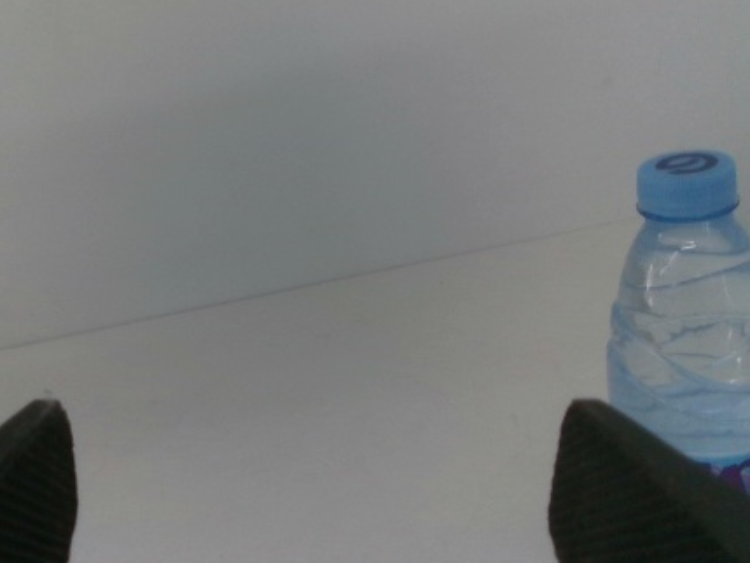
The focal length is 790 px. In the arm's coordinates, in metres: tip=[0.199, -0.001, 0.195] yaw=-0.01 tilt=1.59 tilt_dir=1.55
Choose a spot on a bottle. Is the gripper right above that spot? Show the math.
Bottle: pixel (701, 385)
Going straight down, the gripper lands: below the image
Error right in the image ≈ 0.122 m
Error up in the image ≈ 0.146 m
Image right, in the arm's axes = (cos(yaw), sin(yaw)) = (cos(-0.01), sin(-0.01)) = (1.000, -0.010)
Image up, in the arm's axes = (-sin(yaw), cos(yaw)) = (0.010, 1.000)
Move = error right * image right + error up * image up = 0.122 * (1.000, -0.010) + 0.146 * (0.010, 1.000) = (0.123, 0.145) m
New position = tip + move = (0.199, -0.001) + (0.123, 0.145) = (0.322, 0.144) m
Length of the move = sqrt(0.123^2 + 0.145^2) = 0.190 m
Lined up (within 0.02 m)? 0.190 >= 0.02, so no
